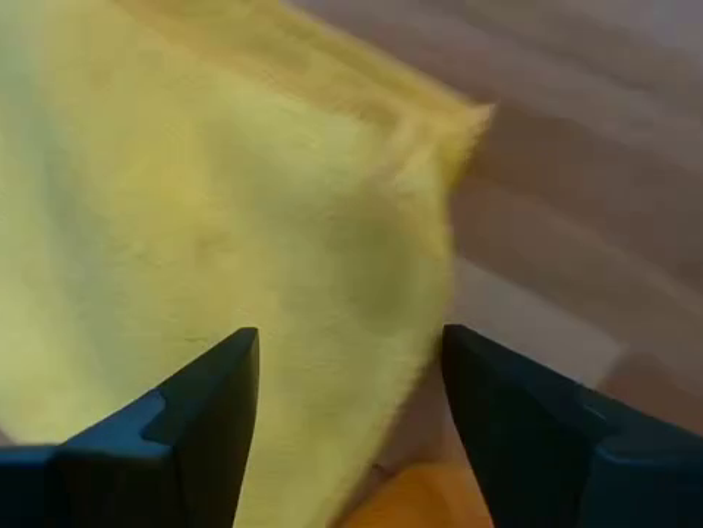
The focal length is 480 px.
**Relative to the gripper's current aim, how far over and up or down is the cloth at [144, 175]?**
5.5 centimeters to the left and 3.3 centimeters up

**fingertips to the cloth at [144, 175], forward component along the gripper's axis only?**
3.5 centimeters

